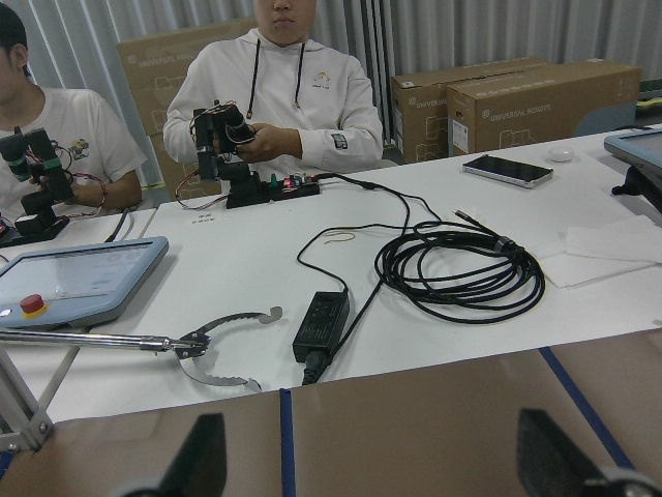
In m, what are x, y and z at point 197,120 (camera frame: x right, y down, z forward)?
(-0.282, -0.265, 0.997)

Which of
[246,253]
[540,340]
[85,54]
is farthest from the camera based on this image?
[85,54]

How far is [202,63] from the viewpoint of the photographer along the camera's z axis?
131.9 cm

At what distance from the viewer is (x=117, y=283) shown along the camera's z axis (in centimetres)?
73.2

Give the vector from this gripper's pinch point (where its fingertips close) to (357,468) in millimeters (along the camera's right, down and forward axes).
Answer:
(6, 107, 200)

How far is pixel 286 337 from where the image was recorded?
0.619 meters

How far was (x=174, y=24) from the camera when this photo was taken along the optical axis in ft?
9.386

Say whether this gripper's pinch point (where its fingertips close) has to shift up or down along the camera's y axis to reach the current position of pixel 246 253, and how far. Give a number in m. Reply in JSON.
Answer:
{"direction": "up", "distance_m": 0.050}

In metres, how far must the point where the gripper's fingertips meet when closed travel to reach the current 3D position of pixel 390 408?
0.258

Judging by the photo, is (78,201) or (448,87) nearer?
(78,201)

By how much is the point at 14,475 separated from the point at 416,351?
0.405 meters

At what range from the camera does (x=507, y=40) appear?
312.2 centimetres

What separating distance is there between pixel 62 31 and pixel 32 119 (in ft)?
6.543

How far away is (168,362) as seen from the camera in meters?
0.607

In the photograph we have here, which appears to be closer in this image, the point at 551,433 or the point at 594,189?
the point at 551,433

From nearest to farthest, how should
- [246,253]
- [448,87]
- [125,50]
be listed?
[246,253] → [125,50] → [448,87]

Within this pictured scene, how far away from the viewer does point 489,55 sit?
3156mm

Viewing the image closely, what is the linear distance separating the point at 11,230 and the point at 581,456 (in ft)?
3.923

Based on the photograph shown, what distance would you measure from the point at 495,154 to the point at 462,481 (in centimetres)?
82.4

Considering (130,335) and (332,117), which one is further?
(332,117)

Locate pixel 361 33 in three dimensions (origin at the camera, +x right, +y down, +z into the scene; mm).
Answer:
(177, -1341, 3004)

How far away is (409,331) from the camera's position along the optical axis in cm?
59.8

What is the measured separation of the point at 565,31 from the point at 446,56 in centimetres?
79.6

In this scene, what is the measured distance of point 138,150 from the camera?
140.5cm

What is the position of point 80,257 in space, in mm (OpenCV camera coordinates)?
(-437, 15, 831)

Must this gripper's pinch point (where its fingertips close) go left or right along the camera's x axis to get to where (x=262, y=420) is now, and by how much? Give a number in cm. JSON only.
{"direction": "left", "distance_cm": 7.2}

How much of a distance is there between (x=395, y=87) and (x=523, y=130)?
87.0 centimetres
